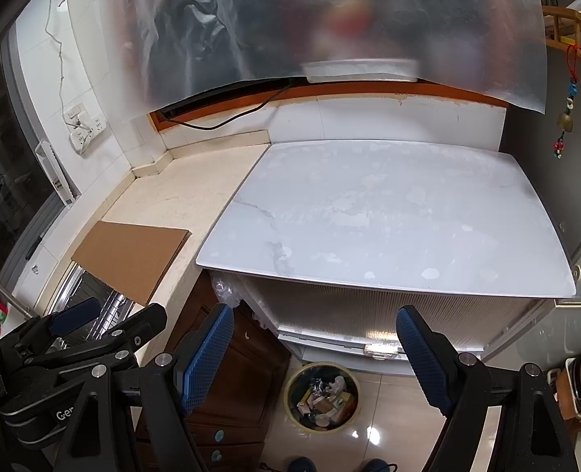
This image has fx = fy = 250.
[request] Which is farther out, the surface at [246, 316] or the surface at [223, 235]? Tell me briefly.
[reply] the surface at [246, 316]
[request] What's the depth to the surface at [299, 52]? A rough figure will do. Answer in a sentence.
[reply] The surface at [299, 52] sits about 421 millimetres away.
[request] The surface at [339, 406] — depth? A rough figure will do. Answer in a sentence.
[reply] The depth is 723 millimetres.
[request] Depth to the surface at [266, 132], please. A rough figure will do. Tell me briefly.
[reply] Somewhere near 646 millimetres.
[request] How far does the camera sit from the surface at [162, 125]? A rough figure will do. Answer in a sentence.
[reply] The depth is 711 millimetres.
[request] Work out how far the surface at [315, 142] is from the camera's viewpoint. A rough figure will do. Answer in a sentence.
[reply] It's 598 millimetres away.
